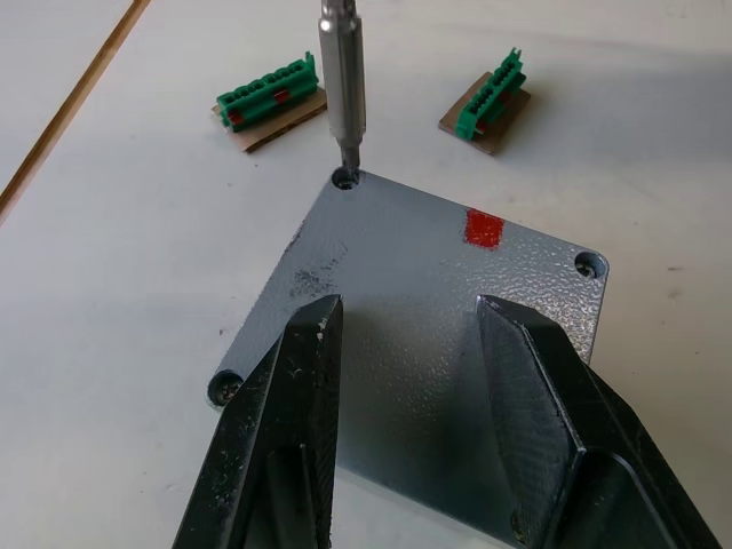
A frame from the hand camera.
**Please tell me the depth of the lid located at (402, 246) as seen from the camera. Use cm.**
It's 11.0 cm away.

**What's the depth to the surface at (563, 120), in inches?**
About 8.1 in.

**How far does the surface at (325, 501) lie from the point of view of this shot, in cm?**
Its depth is about 6.8 cm.

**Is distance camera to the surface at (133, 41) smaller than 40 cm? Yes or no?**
yes

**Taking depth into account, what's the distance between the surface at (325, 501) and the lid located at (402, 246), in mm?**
Just about 61 mm.

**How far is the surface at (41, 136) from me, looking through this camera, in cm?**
Looks like 18.7 cm.

